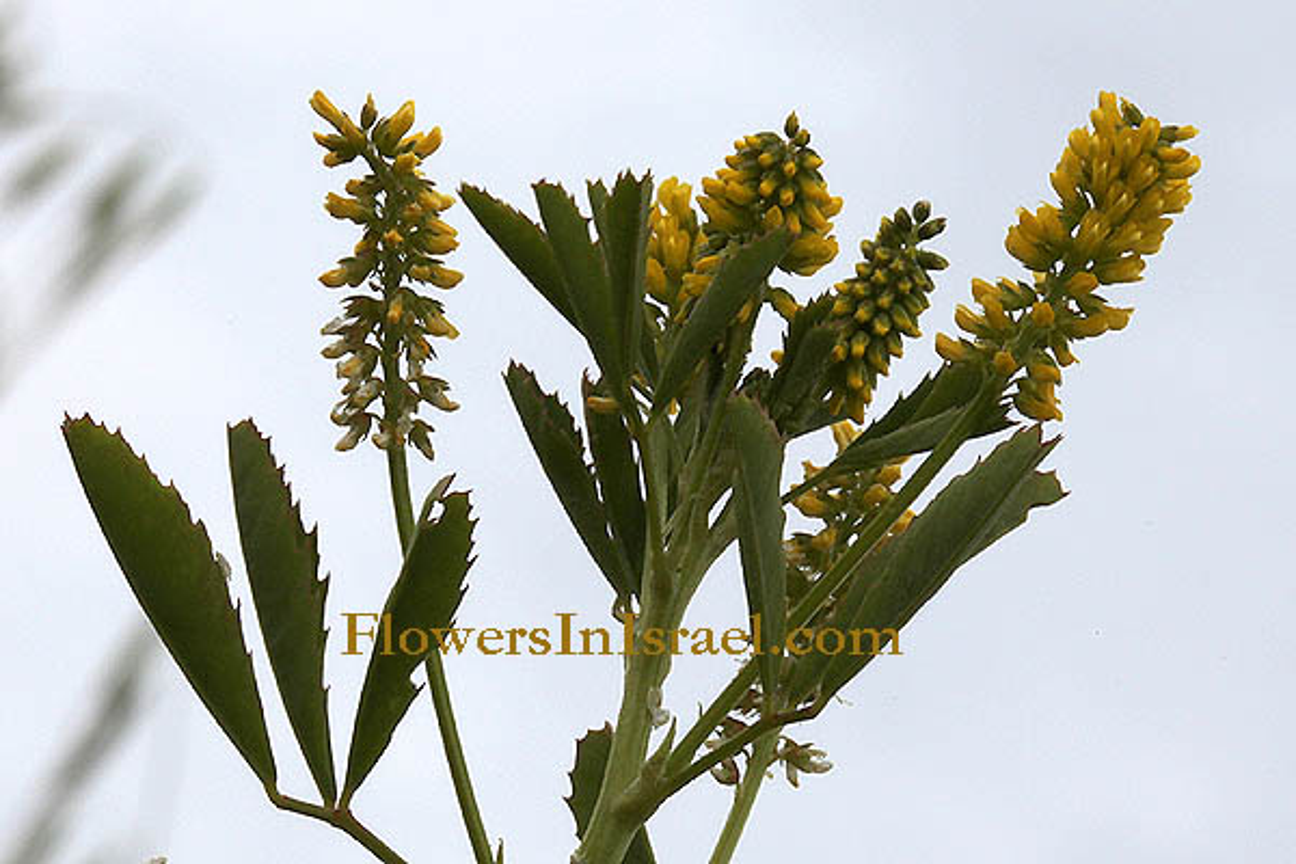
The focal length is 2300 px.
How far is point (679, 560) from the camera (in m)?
0.155
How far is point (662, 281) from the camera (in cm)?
15.6
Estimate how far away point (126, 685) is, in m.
0.092
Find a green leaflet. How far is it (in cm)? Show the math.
Location: (286, 592)
Endpoints: (247, 420), (329, 800)
Size in pixels = √((329 − 247)² + (800 − 420)²) = 389 px
True size ≈ 2.4 cm
Distance = focal length × true size / size in pixels = 2300 × 2.4 / 389 = 14.2 cm
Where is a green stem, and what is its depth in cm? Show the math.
Location: (845, 567)
Endpoints: (668, 770), (1001, 381)
Size in pixels = √((1001 − 668)² + (770 − 381)²) = 512 px
True size ≈ 3.2 cm
Distance = focal length × true size / size in pixels = 2300 × 3.2 / 512 = 14.4 cm
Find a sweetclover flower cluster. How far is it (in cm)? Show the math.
Location: (389, 275)
Endpoints: (372, 98), (394, 448)
Size in pixels = √((394 − 372)² + (448 − 98)²) = 351 px
True size ≈ 2.5 cm
Distance = focal length × true size / size in pixels = 2300 × 2.5 / 351 = 16.4 cm
